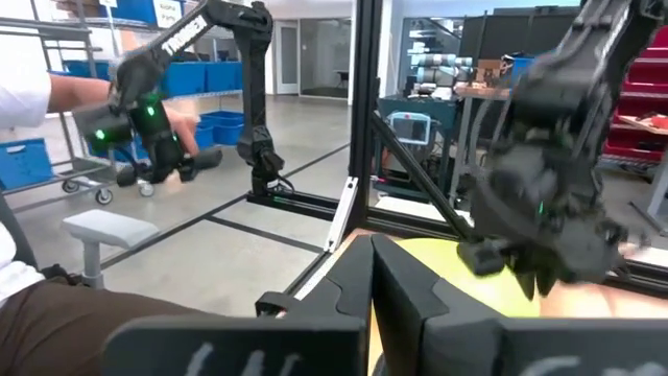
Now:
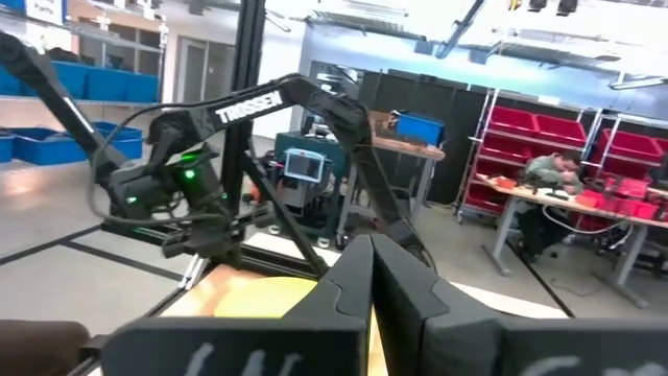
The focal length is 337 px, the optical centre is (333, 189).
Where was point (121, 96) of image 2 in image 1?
[233, 85]
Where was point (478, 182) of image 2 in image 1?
[622, 126]
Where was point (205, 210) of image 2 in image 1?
moved
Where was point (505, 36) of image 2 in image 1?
out of view
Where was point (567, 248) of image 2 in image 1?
out of view
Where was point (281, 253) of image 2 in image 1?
[416, 215]
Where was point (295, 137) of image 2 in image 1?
[397, 100]
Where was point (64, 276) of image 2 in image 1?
[211, 245]
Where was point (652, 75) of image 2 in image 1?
out of view
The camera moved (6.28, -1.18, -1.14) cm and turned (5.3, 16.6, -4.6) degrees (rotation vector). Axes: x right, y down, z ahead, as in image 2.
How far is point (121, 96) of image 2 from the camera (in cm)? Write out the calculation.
Same point in image 1: (233, 85)
Lens distortion: small
With the camera's turn undone = (233, 85) rotated by (-5.3, -16.6, 4.6) degrees = (127, 94)
Shift in x = 127 - 121 = 6 px, too small to triangulate
Depth by eye ≈ 254.1 cm
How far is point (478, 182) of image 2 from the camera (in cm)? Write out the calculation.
Same point in image 1: (622, 126)
Lens distortion: small
With the camera's turn undone = (622, 126) rotated by (-5.3, -16.6, 4.6) degrees = (484, 182)
Shift in x = 484 - 478 = 6 px, too small to triangulate
Depth by eye ≈ 348.5 cm
